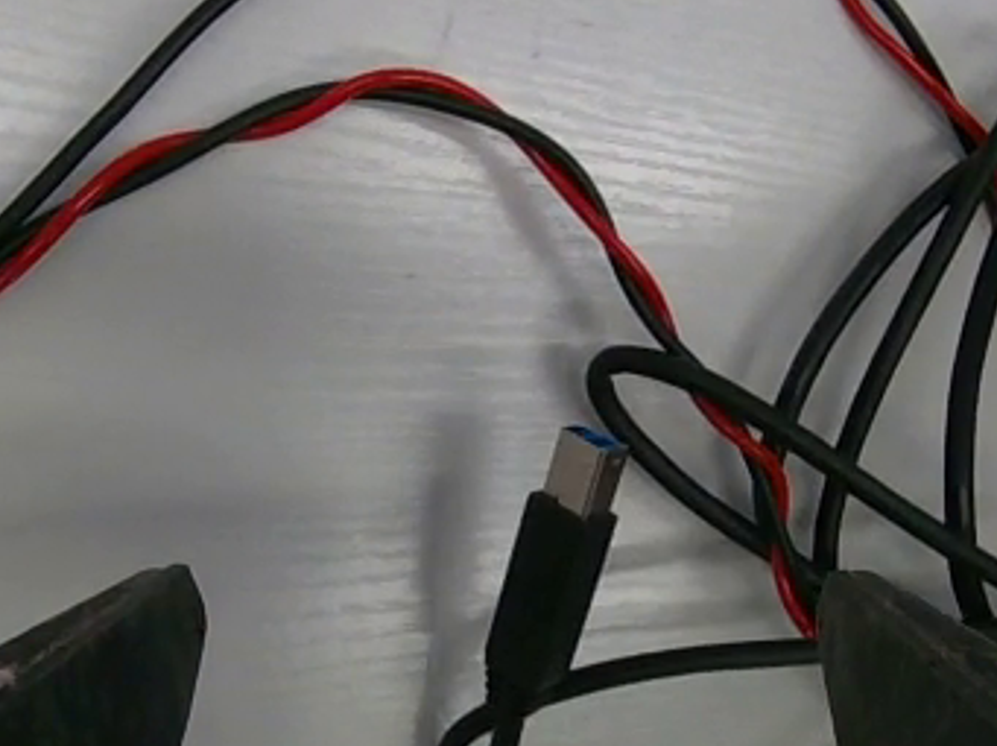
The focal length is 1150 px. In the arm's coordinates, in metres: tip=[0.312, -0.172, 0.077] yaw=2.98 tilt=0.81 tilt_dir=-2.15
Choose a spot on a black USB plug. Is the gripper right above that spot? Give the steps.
Black USB plug: at (565, 525)
Going straight down, the gripper lands at: (377, 500)
Error right in the image ~ 0.024 m
Error up in the image ~ -0.001 m
Image right, in the arm's axes = (cos(yaw), sin(yaw)) = (cos(2.98), sin(2.98)) = (-0.987, 0.161)
Image up, in the arm's axes = (-sin(yaw), cos(yaw)) = (-0.161, -0.987)
Move = error right * image right + error up * image up = 0.024 * (-0.987, 0.161) + (-0.001) * (-0.161, -0.987) = (-0.024, 0.005) m
New position = tip + move = (0.312, -0.172) + (-0.024, 0.005) = (0.288, -0.167) m
Length of the move = sqrt((-0.024)**2 + 0.005**2) = 0.025 m
Lined up (within 0.02 m)? 0.025 >= 0.02, so no
